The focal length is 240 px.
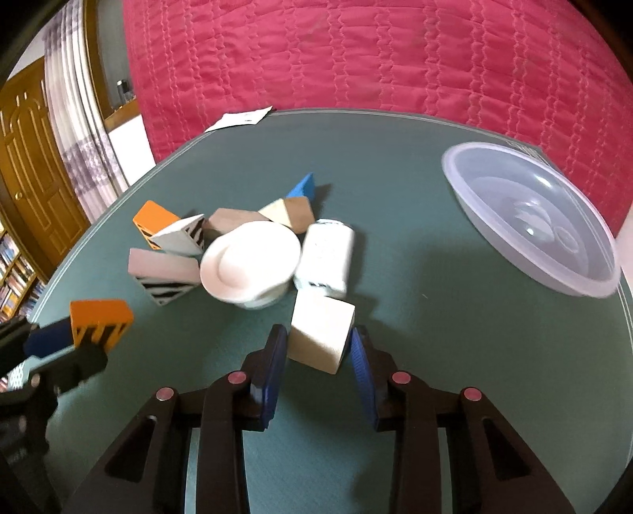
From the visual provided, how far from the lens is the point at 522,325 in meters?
0.12

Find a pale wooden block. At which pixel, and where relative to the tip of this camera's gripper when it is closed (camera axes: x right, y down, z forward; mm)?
(321,336), offset (0, -3, -13)

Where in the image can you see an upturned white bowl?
(249,265)

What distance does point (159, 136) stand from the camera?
63.2 centimetres

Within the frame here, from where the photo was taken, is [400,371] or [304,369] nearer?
[400,371]

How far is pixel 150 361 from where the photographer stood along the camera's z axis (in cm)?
12.8

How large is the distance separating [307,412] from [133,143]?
5.929 ft

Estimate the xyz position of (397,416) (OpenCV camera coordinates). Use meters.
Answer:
(0.026, 0.049, 0.066)

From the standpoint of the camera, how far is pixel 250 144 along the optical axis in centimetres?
34.8

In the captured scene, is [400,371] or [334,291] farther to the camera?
[334,291]

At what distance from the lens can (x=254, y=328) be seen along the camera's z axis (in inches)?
5.51

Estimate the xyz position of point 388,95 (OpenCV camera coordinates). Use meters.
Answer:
(0.150, -0.364, 0.404)

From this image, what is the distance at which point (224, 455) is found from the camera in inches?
1.85

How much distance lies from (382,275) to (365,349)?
65 mm

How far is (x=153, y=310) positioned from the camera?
0.15 metres

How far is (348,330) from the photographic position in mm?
117

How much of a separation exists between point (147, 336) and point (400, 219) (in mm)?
217

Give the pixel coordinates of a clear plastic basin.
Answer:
(530, 218)

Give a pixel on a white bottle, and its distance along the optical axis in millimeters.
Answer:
(326, 255), 145 millimeters

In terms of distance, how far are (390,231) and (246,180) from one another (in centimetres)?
17.7
